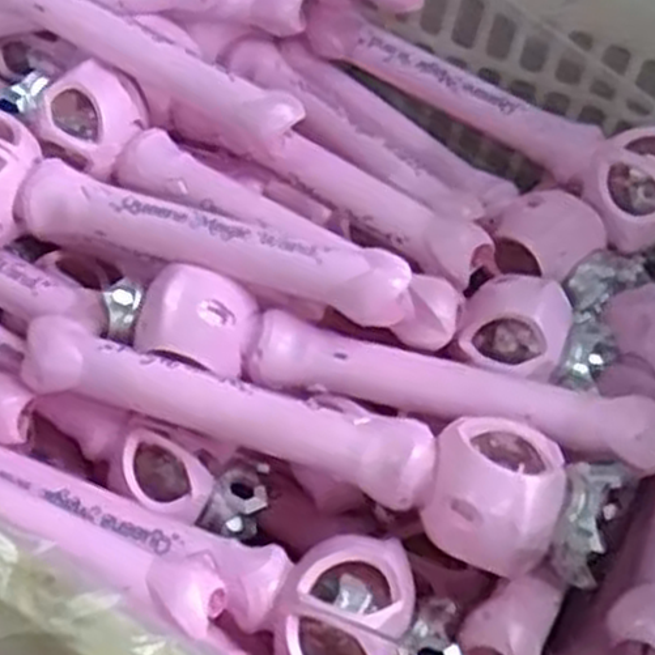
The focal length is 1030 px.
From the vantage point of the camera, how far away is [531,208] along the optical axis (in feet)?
2.525

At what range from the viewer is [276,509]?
713mm

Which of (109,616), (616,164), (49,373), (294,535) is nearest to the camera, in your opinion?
(109,616)

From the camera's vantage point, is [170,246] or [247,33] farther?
[247,33]

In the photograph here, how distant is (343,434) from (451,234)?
171 mm

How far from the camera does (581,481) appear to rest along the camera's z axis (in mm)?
614

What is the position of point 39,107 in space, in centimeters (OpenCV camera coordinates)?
(-20.6, -15.7, 71.6)

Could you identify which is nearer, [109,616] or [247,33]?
[109,616]

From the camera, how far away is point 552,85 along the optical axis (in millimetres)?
843

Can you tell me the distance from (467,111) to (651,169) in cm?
15.2

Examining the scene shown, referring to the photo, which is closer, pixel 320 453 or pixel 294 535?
pixel 320 453

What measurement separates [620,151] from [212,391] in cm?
36.6

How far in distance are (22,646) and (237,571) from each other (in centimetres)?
23.9

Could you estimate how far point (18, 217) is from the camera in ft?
2.275

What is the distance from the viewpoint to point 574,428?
2.168 ft

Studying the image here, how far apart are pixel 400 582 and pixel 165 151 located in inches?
12.74

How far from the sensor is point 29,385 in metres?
0.650

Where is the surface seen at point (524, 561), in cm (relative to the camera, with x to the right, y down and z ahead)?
(10.9, 13.0, 60.8)

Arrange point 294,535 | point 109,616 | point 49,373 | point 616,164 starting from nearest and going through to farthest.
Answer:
1. point 109,616
2. point 49,373
3. point 294,535
4. point 616,164

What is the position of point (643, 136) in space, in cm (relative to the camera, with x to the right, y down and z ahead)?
(23.6, -14.4, 79.0)

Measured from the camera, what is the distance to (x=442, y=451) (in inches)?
24.29

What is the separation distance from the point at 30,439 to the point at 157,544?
0.141m

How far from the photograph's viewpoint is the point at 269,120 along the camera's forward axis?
2.351 feet
